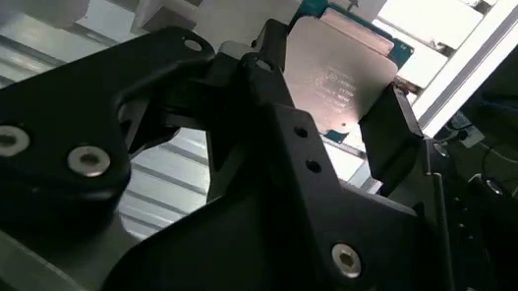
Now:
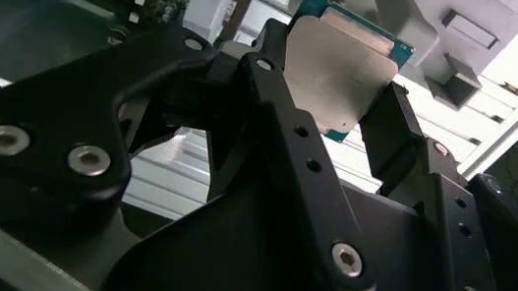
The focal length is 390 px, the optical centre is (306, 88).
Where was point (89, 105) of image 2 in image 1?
on the gripper
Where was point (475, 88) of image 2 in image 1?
hidden
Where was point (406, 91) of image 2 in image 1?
moved
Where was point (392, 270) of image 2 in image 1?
on the gripper
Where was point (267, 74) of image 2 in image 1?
on the gripper
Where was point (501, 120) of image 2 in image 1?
hidden
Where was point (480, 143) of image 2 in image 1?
hidden
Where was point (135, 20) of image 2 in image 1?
out of view
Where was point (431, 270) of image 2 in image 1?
on the gripper
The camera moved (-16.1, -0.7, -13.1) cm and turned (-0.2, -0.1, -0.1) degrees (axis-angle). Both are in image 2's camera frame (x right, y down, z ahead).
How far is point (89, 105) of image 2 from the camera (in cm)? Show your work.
In image 1: it moves with the camera, so can't triangulate
Depth: about 7.0 cm
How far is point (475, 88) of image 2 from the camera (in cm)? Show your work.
In image 1: hidden, so can't triangulate
Depth: about 39.0 cm
